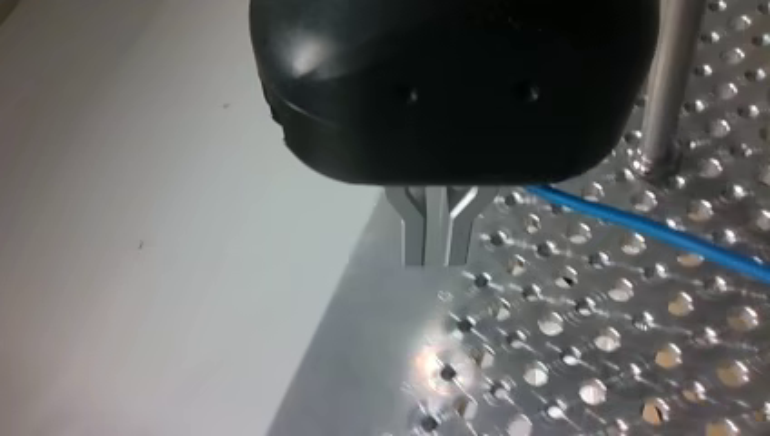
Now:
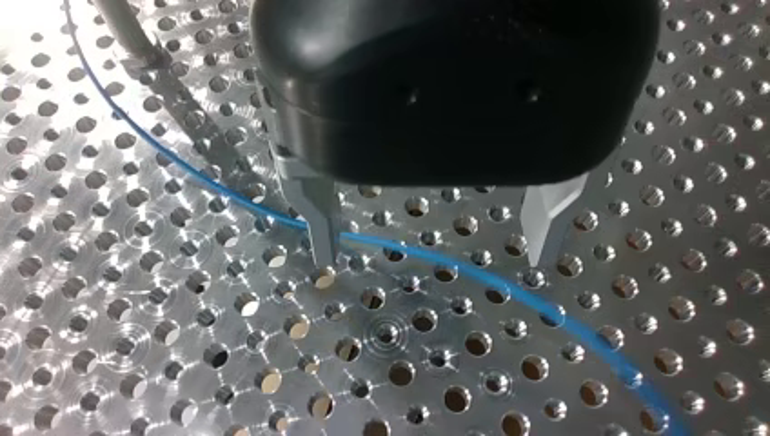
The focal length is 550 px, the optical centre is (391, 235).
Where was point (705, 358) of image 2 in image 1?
out of view
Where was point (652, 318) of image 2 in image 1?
out of view
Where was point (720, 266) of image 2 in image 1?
out of view
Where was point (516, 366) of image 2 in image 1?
out of view
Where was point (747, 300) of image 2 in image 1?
out of view
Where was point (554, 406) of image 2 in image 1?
out of view
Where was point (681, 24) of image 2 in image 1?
out of view
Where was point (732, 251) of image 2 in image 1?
out of view
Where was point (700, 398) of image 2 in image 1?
out of view
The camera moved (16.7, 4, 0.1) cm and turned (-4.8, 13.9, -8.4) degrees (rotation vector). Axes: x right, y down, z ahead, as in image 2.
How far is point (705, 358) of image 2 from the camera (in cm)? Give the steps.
In image 1: out of view, so can't triangulate
Depth by eye ≈ 18.5 cm
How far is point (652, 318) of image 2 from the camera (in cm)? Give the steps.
In image 1: out of view, so can't triangulate
Depth by eye ≈ 19.2 cm
